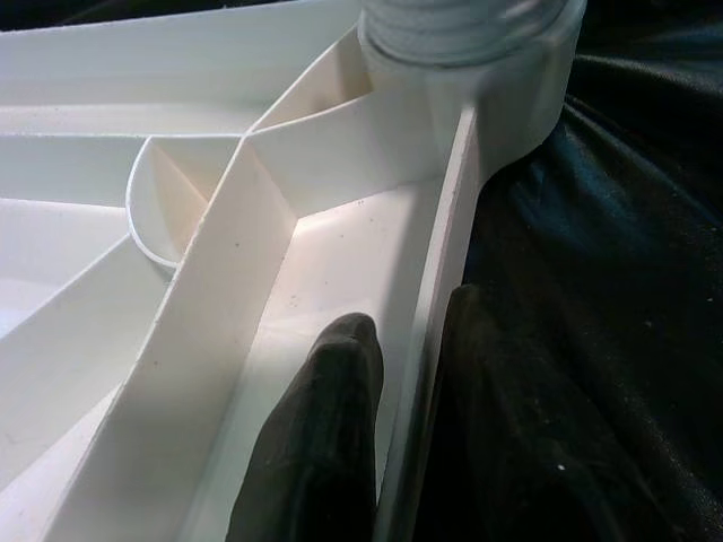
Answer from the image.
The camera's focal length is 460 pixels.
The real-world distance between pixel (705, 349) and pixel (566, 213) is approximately 4.6 centimeters.
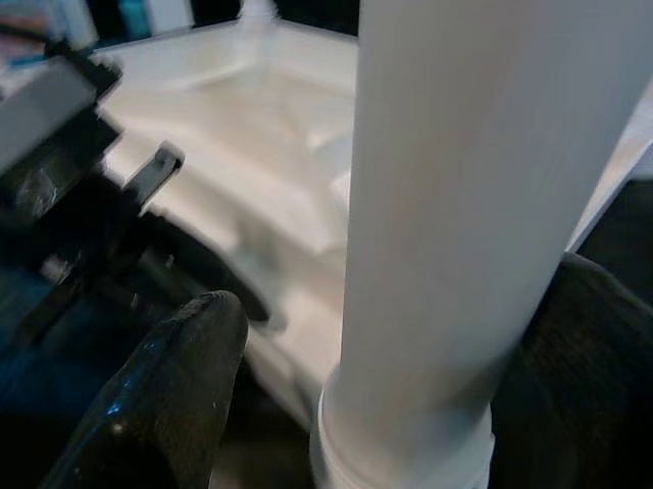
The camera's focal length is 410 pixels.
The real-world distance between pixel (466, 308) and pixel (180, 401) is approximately 4.7 centimeters.
